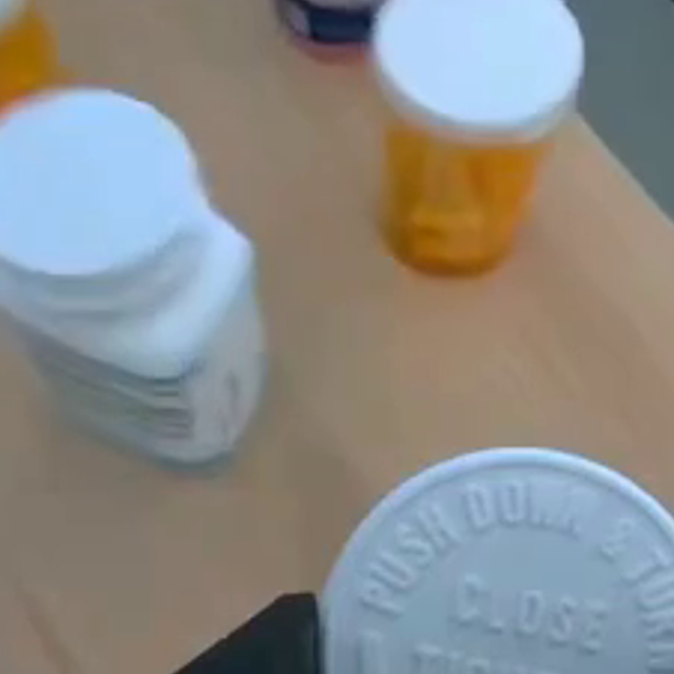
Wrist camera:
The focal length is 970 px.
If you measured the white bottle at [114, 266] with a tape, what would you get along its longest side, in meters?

Maybe 0.083 meters.

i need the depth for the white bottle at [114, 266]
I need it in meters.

Roughly 0.161 meters from the viewpoint.

